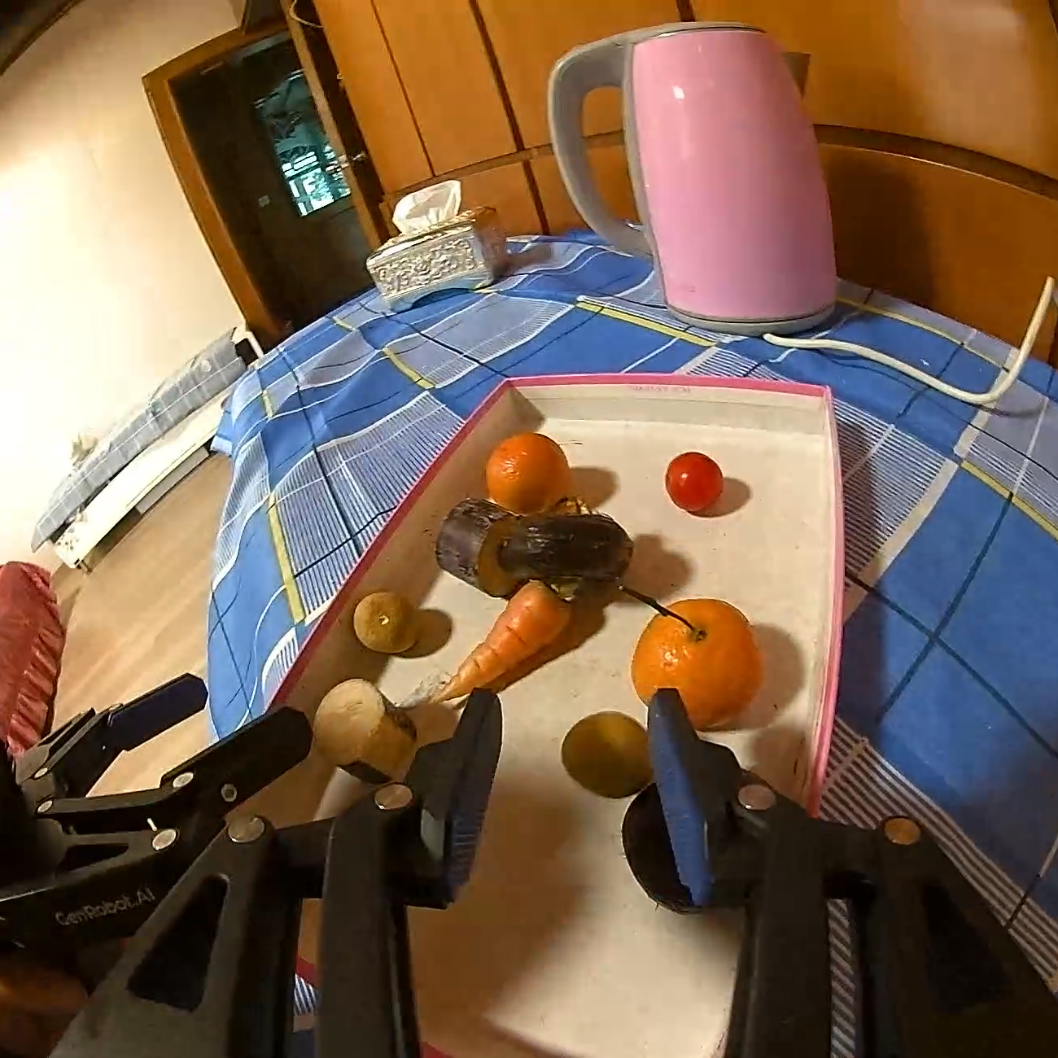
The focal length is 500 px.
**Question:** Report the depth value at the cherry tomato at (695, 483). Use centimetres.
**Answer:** About 20.3 centimetres.

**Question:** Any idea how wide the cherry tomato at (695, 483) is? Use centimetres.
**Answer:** About 2.5 centimetres.

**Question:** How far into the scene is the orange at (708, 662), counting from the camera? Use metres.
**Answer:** About 0.135 metres.

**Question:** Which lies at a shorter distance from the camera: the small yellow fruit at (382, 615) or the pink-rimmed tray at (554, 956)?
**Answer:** The pink-rimmed tray.

